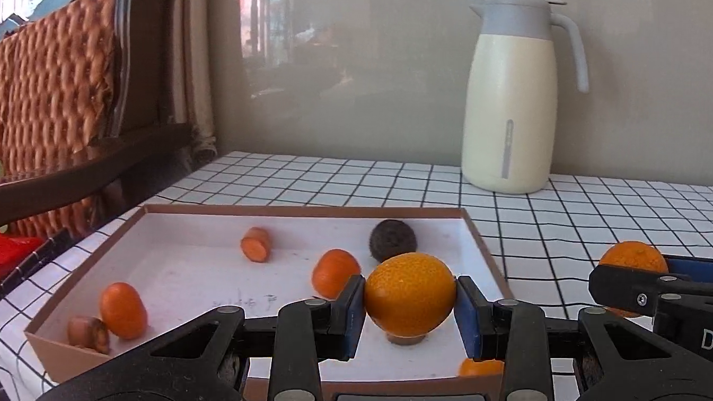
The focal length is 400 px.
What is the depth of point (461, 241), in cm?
37.0
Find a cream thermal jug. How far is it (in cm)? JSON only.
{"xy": [512, 99], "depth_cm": 49.7}
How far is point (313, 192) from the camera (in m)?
0.528
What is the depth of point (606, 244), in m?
0.407
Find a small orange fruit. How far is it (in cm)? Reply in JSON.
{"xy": [336, 264], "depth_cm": 29.6}
